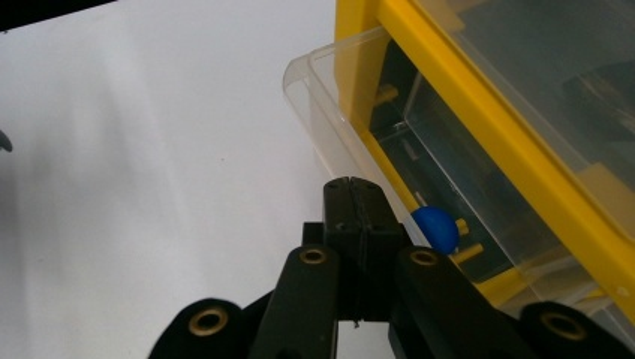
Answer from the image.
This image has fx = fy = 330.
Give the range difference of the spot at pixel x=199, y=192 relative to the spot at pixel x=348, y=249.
Something like 14.0 centimetres.

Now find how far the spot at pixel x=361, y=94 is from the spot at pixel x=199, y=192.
It's about 12.3 centimetres.

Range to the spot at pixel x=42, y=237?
Roughly 20.5 centimetres from the viewpoint.

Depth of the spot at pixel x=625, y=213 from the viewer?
Around 8.3 centimetres.

